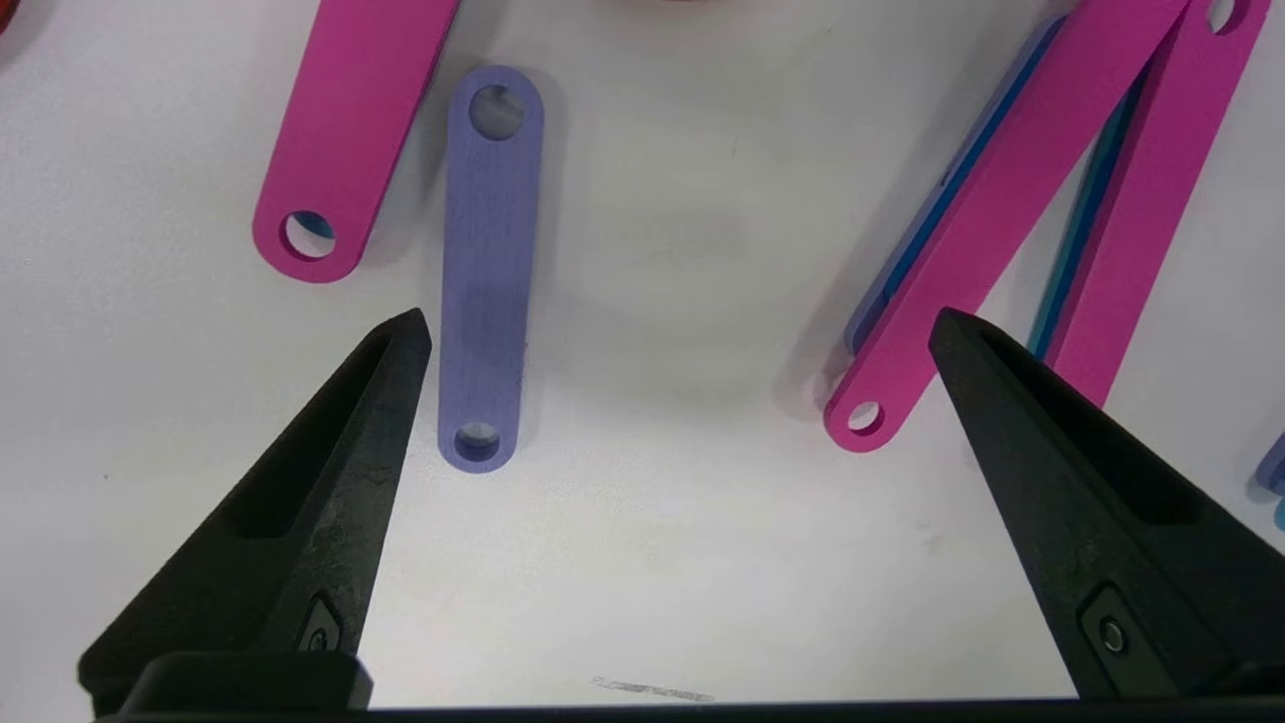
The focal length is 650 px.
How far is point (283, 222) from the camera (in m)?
0.122
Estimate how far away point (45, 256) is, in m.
0.124
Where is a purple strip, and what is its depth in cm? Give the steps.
Position in the image: (484, 270)
Opposite edges: (473, 473), (499, 65)
Span in the image = √((499 − 473)² + (473 − 65)²) = 409 px
True span ≈ 8.7 cm
Depth = focal length × true span ÷ span in the image = 650 × 8.7 ÷ 409 = 13.8 cm
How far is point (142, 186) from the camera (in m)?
0.122
